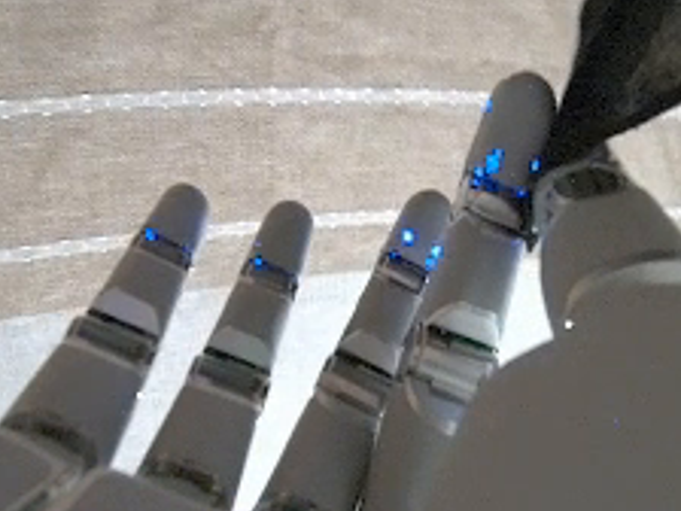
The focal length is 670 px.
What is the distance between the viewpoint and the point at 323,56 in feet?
2.039

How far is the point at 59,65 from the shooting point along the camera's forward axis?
21.85 inches

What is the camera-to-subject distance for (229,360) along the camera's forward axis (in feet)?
0.440

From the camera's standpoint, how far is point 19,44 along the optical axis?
543 millimetres

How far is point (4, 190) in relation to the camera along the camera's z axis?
1.863 ft

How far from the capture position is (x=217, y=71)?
1.953ft

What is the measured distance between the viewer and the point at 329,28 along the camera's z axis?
0.617 meters

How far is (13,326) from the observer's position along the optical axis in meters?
0.602
